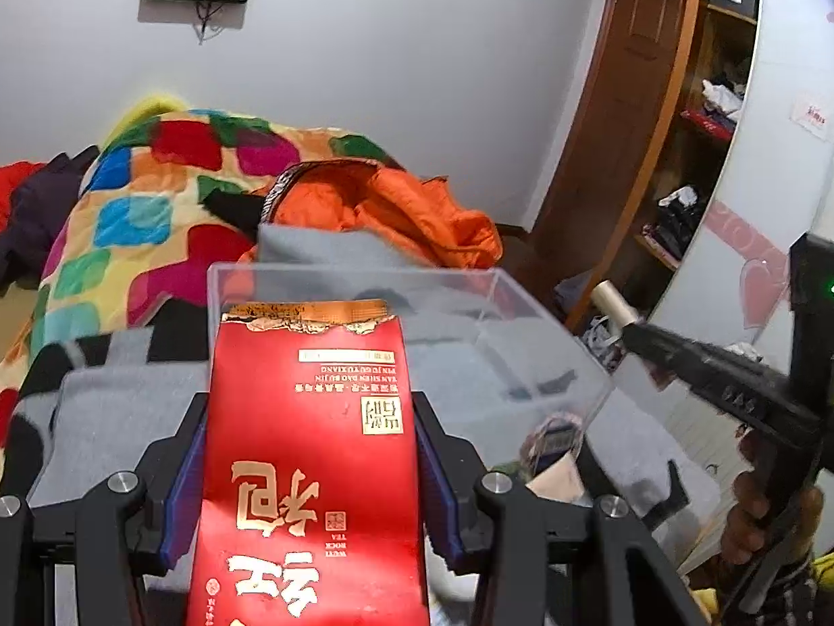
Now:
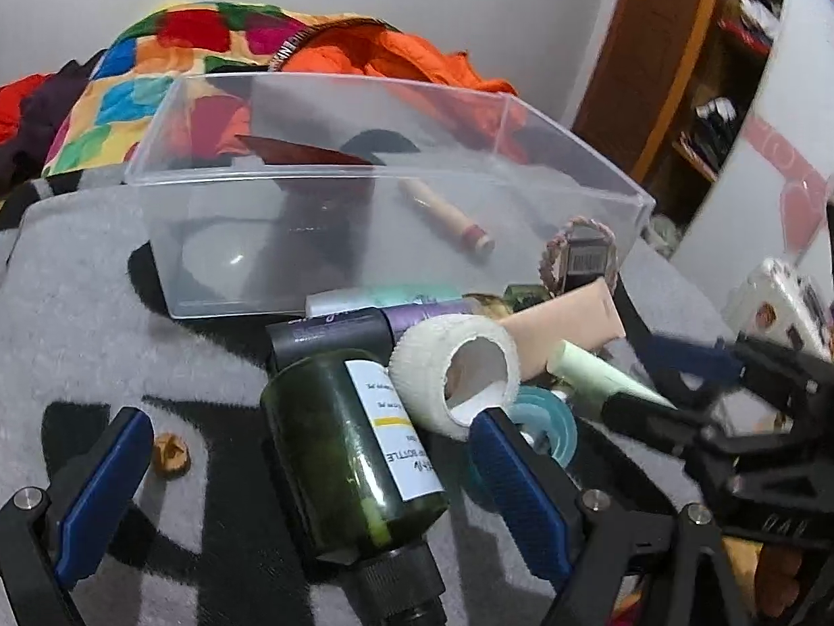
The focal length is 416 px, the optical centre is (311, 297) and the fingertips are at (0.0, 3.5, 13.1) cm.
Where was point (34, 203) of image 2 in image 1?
[71, 372]
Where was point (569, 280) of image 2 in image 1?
[542, 457]
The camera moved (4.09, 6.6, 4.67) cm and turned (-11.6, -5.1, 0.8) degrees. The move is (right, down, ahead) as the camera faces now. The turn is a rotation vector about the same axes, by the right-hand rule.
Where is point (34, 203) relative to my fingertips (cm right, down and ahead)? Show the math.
Same point in image 1: (71, 372)
Lens distortion: too large to triangulate
Depth ≈ 23.8 cm
Right of the camera ≈ -19.3 cm
Down from the camera ≈ -6.5 cm
Offset = (right, down, depth) - fingertips = (-19.3, -6.5, 23.8) - (0.0, 3.5, 13.1) = (-19.3, -10.0, 10.7) cm
Between the fingers? no
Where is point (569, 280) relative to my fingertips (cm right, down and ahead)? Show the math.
Same point in image 1: (542, 457)
Lens distortion: too large to triangulate
Depth ≈ 18.6 cm
Right of the camera ≈ 13.4 cm
Down from the camera ≈ -0.9 cm
Offset = (right, down, depth) - fingertips = (13.4, -0.9, 18.6) - (0.0, 3.5, 13.1) = (13.4, -4.4, 5.5) cm
Between the fingers? no
